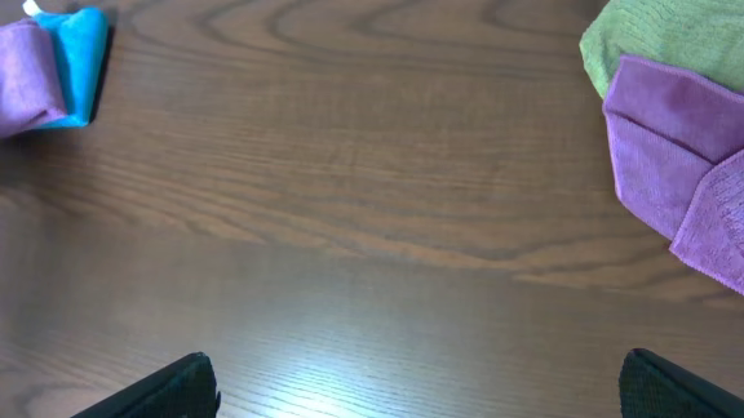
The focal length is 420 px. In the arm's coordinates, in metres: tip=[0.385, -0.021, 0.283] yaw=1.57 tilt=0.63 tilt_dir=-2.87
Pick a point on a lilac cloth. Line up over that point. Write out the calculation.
Lilac cloth: pixel (718, 150)
Going straight down, the gripper lands at: (472, 324)
Gap right in the picture ≈ 0.200 m
Gap up in the picture ≈ 0.142 m
Picture right, in the arm's axes = (cos(yaw), sin(yaw)) = (cos(1.57), sin(1.57)) = (0.001, 1.000)
Picture up, in the arm's axes = (-sin(yaw), cos(yaw)) = (-1.000, 0.001)
Move = gap right * picture right + gap up * picture up = 0.200 * (0.001, 1.000) + 0.142 * (-1.000, 0.001) = (-0.142, 0.200) m
Target = tip + move = (0.385, -0.021) + (-0.142, 0.200) = (0.243, 0.179) m
Distance to move = sqrt((-0.142)^2 + 0.200^2) = 0.245 m
Lined up before the move (within 0.02 m)? 0.245 >= 0.02, so no
